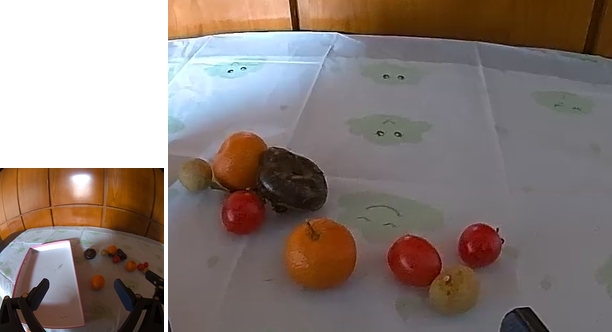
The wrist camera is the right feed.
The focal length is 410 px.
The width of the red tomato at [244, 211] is 29 mm.
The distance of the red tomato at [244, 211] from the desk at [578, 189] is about 243 mm.
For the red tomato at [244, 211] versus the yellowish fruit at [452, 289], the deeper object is the red tomato.
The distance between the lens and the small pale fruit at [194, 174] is 278 mm.
